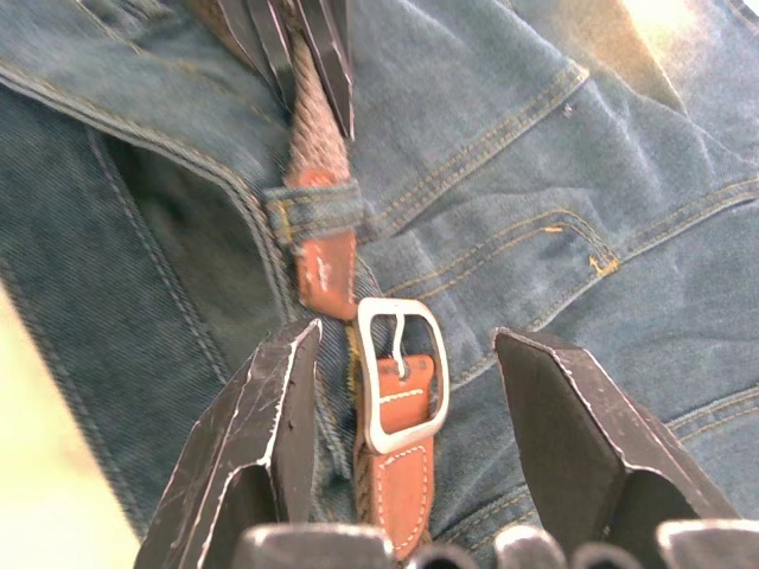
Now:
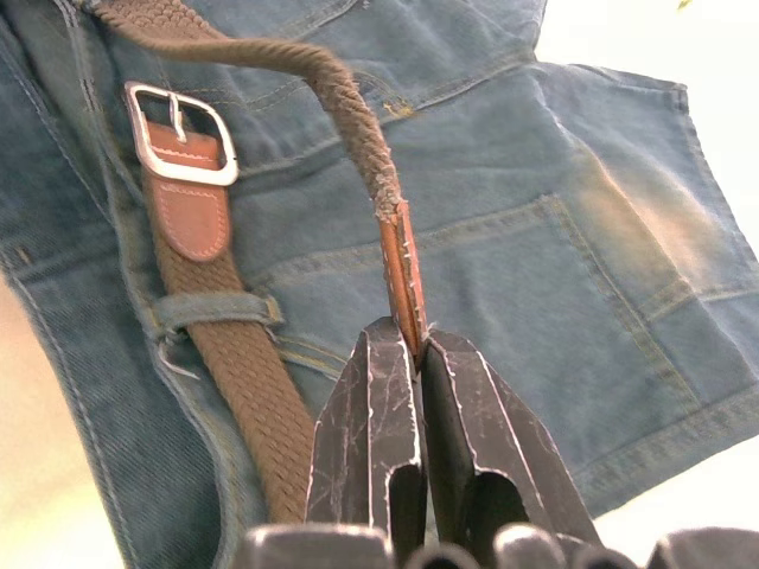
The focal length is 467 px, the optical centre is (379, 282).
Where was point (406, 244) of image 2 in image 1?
moved
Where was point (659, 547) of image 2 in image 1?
on the gripper
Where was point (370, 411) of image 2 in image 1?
on the gripper
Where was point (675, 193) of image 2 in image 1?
out of view
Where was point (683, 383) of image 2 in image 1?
out of view
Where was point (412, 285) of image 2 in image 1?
moved
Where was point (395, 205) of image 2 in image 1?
moved
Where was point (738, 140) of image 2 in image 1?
out of view
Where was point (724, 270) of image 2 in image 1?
out of view
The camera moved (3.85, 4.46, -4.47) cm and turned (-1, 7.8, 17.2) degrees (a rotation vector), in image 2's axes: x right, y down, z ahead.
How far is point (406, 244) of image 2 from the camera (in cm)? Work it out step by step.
Match in image 1: it moved, so can't triangulate
Depth by eye ≈ 9.3 cm
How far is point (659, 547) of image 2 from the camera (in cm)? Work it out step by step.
Match in image 1: it moves with the camera, so can't triangulate
Depth by eye ≈ 4.7 cm
